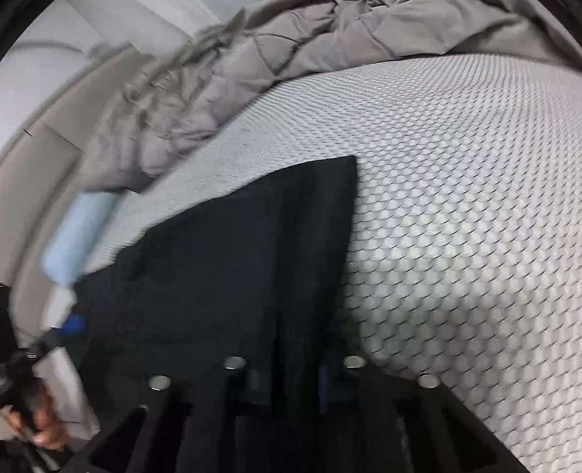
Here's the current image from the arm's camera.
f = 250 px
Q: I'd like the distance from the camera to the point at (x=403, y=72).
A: 25.7 cm
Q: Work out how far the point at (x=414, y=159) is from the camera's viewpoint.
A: 16.8 cm
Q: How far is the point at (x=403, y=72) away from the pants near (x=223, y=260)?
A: 33.1 cm
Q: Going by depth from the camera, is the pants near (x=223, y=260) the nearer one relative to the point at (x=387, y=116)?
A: yes
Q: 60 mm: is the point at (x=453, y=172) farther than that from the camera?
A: yes
